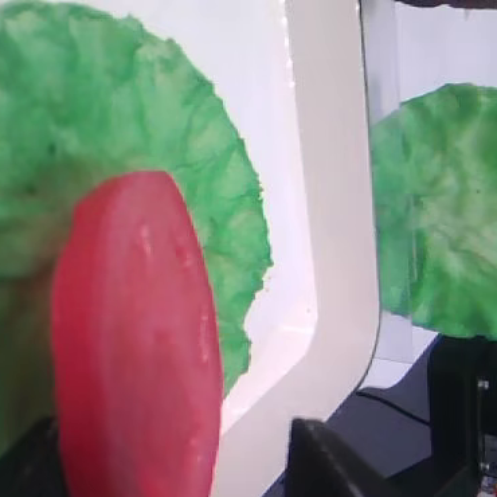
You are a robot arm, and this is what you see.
Q: L/R offset to the slice at 132,305 from the tips? Give it in centimeters.
A: 0.9 to the left
Q: Guess how far the slice at 132,305 is from the lens. Give it in centimeters. Just the number.
A: 11.0
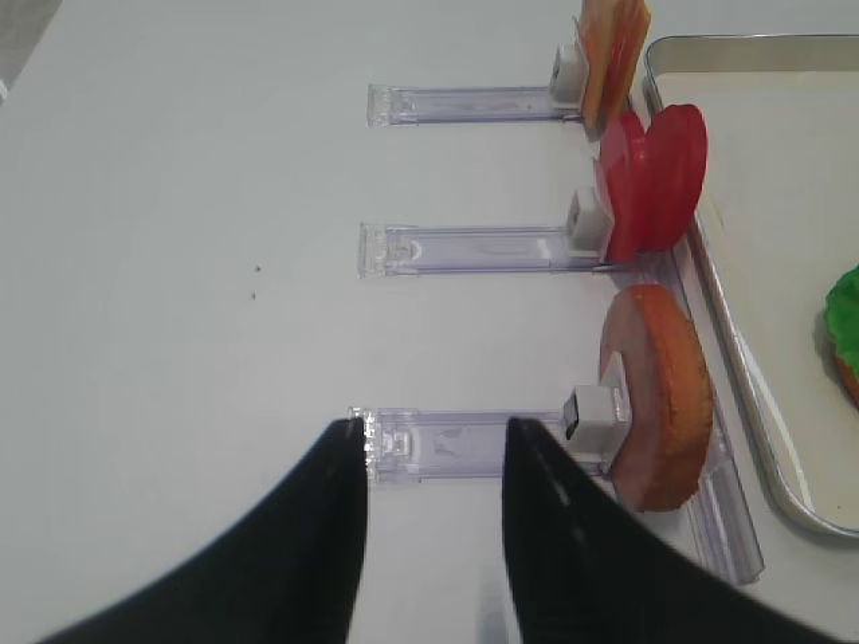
Q: L/R offset to the slice at 658,466 from the tips? Give it in centimeters.
A: 8.6 to the right
Q: Guess how far the slice at 658,466 is from the lens. Give it in centimeters. Just the number.
A: 24.9
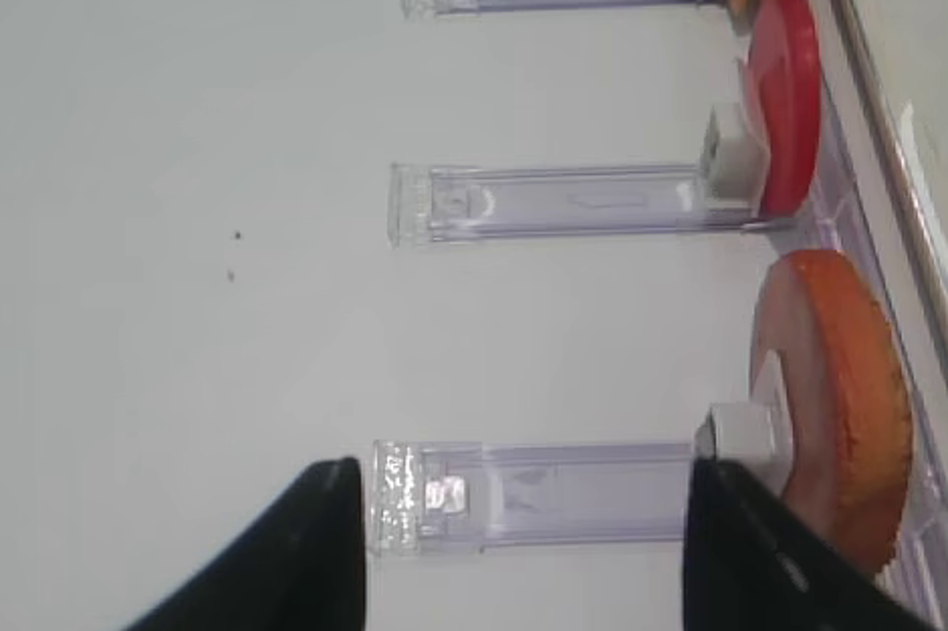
Q: L/R offset to the slice at 821,319 from the tips? Give it in centimeters.
A: 7.8 to the right
Q: Guess how far the slice at 821,319 is from the lens. Give it in centimeters. Just the number.
A: 25.3
